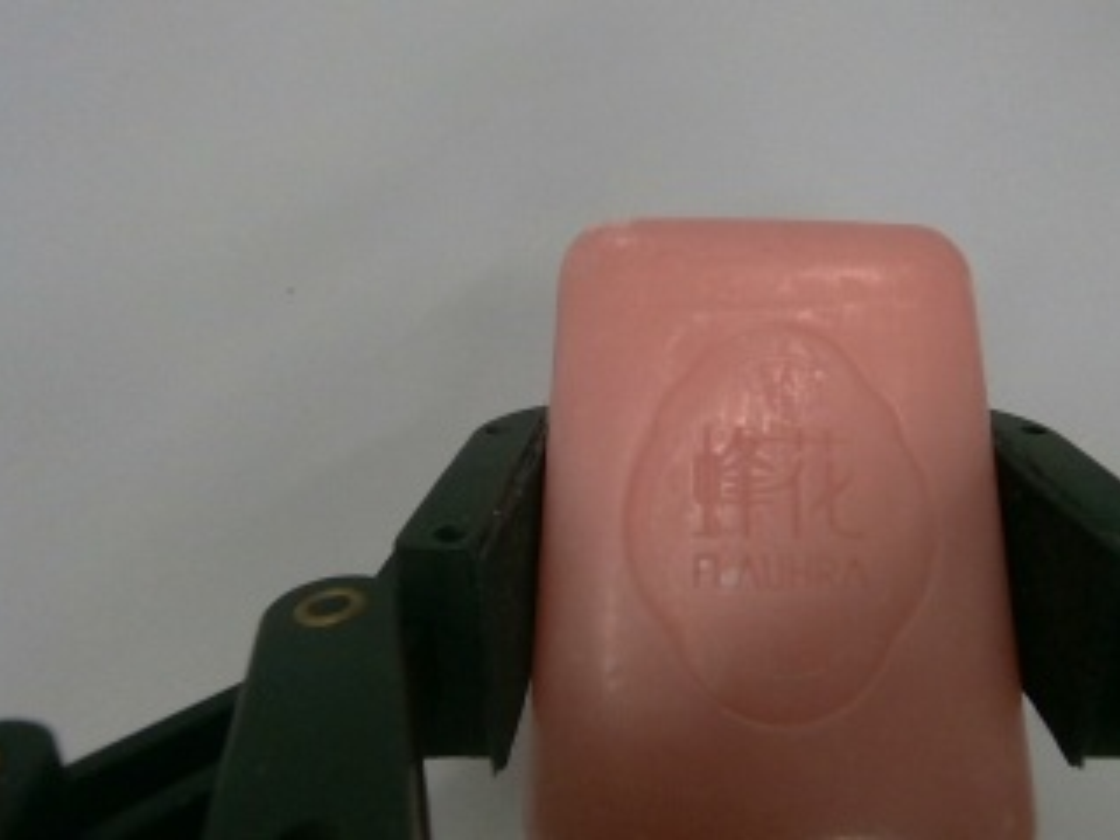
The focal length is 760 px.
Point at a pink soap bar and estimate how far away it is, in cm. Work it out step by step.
Location: (775, 687)
Endpoints: (544, 530), (999, 530)
Size in pixels = 999 − 544 = 455 px
True size ≈ 4.9 cm
Depth = focal length × true size / size in pixels = 760 × 4.9 / 455 = 8.2 cm
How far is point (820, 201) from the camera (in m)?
0.144
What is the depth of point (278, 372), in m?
0.128
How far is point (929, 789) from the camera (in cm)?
7.3
